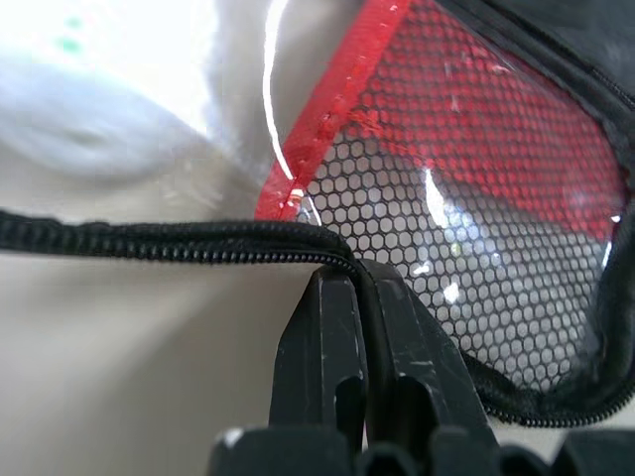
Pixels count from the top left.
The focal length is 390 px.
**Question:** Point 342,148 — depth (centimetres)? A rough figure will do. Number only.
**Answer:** 10

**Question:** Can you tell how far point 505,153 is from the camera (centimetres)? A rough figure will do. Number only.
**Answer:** 12

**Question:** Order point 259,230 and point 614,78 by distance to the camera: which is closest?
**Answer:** point 259,230

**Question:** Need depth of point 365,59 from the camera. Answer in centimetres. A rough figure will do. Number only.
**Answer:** 10

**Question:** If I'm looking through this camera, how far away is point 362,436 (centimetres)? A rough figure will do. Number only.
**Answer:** 6

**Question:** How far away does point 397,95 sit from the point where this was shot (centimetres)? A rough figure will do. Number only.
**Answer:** 11

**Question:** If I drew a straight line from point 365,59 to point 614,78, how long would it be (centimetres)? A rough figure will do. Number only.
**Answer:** 11

